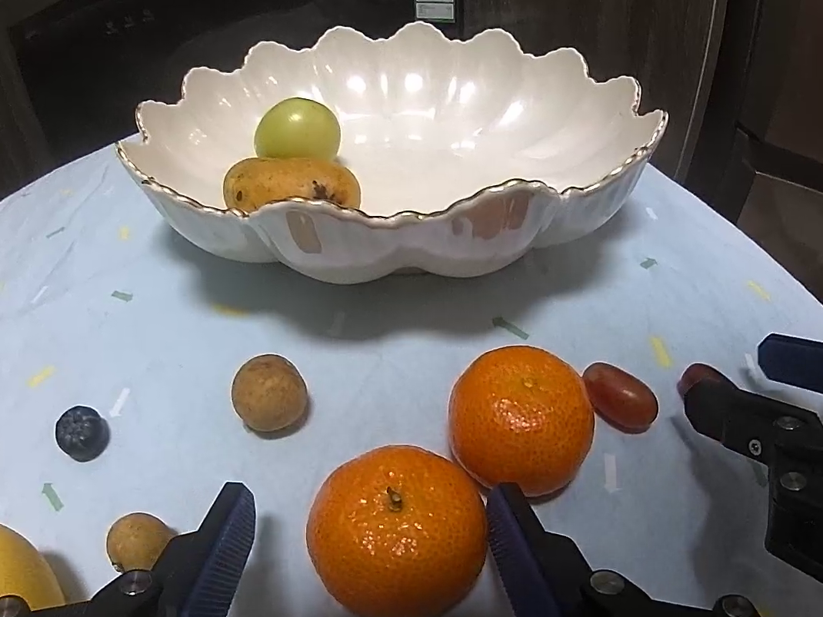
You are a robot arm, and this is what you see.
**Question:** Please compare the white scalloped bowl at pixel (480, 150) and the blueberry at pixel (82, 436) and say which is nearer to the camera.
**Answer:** the blueberry

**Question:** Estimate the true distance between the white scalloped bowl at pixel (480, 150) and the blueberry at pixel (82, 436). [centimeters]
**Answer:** 27.0 centimeters

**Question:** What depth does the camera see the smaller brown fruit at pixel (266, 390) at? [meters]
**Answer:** 0.148 meters

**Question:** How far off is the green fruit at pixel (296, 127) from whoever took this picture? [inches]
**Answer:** 8.8 inches

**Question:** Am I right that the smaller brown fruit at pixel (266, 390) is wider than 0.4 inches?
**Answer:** yep

